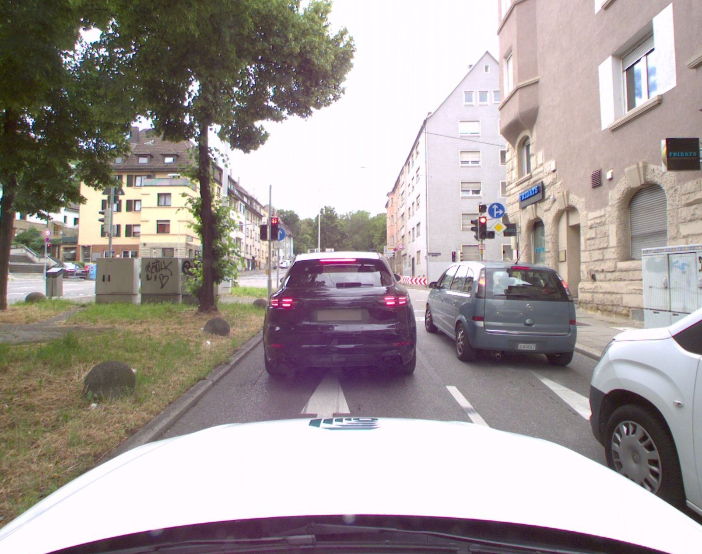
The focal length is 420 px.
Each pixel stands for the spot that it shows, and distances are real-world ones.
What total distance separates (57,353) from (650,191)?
12044 mm

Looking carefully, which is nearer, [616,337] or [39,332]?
[616,337]

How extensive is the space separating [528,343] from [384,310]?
8.50 feet

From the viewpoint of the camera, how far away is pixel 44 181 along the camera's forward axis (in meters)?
8.54

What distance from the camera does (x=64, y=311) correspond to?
10708mm

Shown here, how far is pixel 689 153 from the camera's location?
26.5 ft

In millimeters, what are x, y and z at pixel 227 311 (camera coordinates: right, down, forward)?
(-3160, 865, 10802)

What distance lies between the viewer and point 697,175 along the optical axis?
8336mm

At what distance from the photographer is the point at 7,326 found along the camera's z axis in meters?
8.45

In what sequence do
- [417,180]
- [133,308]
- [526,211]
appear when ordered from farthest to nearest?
[417,180], [526,211], [133,308]

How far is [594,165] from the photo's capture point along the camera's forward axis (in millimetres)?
11760

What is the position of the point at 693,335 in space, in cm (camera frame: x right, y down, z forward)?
(175, 29, 225)

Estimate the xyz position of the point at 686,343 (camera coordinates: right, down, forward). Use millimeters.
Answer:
(1964, 383, 2579)

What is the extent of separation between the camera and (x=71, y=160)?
9519 mm

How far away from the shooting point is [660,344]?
2652 mm

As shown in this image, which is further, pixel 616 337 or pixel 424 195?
pixel 424 195

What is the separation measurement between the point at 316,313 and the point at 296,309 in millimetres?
429

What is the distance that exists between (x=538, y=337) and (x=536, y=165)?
35.7 feet

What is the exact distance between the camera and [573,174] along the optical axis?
12.8 m

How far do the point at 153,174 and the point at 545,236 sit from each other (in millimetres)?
47415

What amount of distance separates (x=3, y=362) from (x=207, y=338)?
9.93 ft

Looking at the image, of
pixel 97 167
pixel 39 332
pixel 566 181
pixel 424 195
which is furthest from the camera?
pixel 424 195
